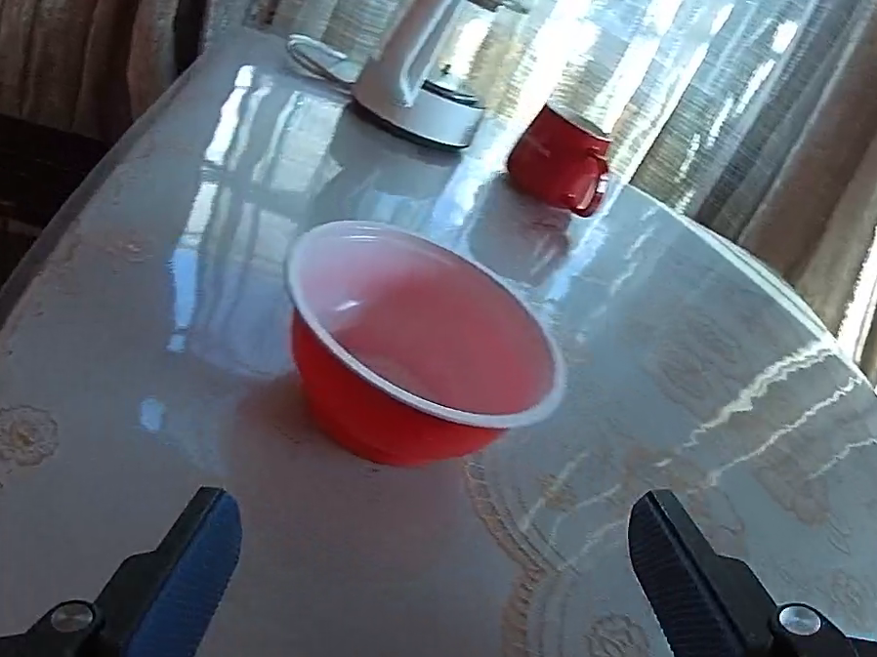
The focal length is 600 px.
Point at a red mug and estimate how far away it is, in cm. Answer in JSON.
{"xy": [560, 166], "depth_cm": 54.1}
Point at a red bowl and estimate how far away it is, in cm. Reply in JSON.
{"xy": [418, 359], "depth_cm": 27.8}
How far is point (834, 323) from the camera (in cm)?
99.3
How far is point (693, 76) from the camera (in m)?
1.015
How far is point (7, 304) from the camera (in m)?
0.193
